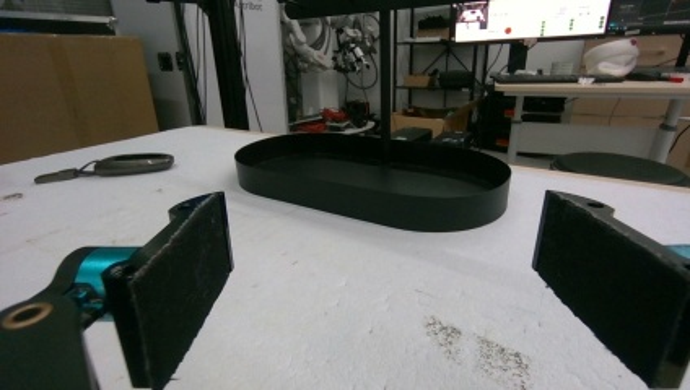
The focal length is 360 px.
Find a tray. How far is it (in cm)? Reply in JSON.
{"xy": [410, 186], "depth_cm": 37.0}
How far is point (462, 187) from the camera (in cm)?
36.1
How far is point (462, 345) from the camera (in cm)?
17.1
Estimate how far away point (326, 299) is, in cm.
20.6
